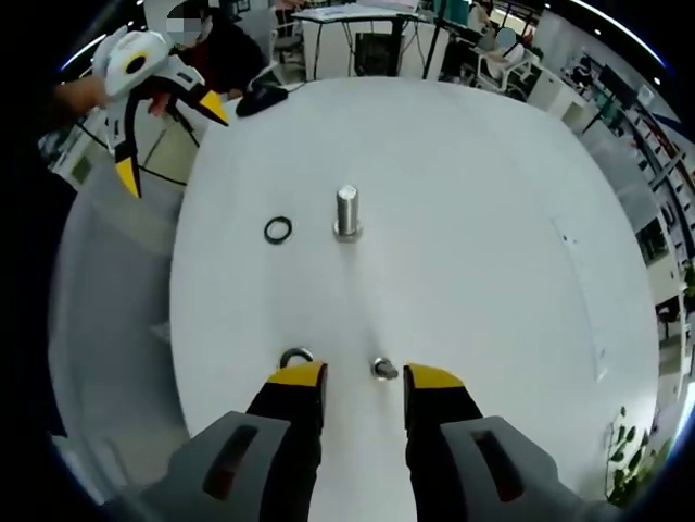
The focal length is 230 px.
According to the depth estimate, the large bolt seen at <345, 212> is 7.8in from the camera.
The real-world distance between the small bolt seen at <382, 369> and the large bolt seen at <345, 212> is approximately 5.6in.
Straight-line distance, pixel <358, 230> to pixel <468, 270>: 5.1in.
